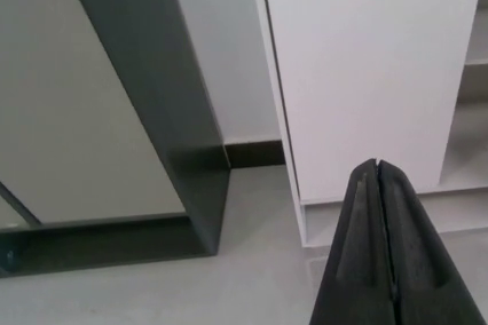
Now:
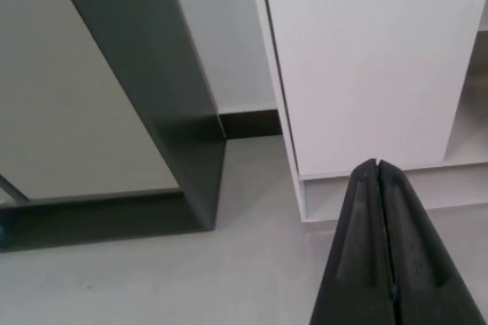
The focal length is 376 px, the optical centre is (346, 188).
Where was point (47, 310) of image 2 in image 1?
out of view
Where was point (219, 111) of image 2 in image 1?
[225, 142]
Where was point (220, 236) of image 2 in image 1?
[223, 261]
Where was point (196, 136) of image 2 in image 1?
[203, 164]
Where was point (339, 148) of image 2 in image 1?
[338, 173]
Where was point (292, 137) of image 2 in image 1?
[293, 159]
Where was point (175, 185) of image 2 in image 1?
[182, 210]
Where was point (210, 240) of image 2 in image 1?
[212, 266]
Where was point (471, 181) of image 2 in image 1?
[467, 207]
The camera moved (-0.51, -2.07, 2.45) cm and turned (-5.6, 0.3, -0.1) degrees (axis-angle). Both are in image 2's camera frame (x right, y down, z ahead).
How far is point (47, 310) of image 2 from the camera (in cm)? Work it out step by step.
Match in image 1: out of view, so can't triangulate
Estimated depth ≈ 61.3 cm
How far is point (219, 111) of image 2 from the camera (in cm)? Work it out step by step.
Match in image 1: (225, 142)
Lens distortion: small
Without the rotation = (225, 142) rotated by (5.6, -0.3, 0.1) degrees = (221, 104)
Parallax in y = 104 − 111 = -7 px, too small to triangulate
Estimated depth ≈ 80.9 cm
